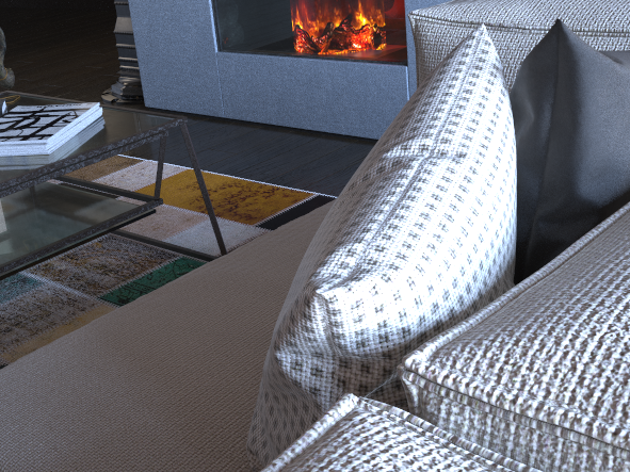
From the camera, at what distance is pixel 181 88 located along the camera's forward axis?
379 cm

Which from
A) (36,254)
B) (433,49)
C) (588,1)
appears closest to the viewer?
(588,1)

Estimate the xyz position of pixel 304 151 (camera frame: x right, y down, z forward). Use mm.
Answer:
(-37, -287, 3221)

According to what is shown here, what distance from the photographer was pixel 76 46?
5654 mm

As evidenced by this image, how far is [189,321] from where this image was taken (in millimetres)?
1247

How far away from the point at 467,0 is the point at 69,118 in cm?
93

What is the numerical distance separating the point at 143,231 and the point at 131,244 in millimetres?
90

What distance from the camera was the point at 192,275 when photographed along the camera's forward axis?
143 cm

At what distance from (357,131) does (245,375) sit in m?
2.25

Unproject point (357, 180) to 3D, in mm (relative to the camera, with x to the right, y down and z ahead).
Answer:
(37, -48, 827)

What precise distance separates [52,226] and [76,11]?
5347 millimetres

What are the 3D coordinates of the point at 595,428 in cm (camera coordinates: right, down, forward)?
(15, 10, 52)

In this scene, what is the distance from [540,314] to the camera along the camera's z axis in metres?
0.62

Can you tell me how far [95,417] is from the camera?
106cm

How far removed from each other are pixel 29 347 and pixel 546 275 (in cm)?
155

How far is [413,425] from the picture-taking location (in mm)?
544

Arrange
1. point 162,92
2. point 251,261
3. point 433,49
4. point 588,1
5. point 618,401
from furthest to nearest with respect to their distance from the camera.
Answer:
point 162,92 → point 433,49 → point 588,1 → point 251,261 → point 618,401

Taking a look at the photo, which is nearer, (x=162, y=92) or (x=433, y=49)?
(x=433, y=49)

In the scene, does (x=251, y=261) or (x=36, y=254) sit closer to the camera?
(x=251, y=261)

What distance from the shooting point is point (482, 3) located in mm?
1758

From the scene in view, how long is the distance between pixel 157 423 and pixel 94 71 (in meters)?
4.10

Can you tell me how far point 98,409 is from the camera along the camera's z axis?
107cm

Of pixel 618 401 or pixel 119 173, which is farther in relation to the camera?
pixel 119 173
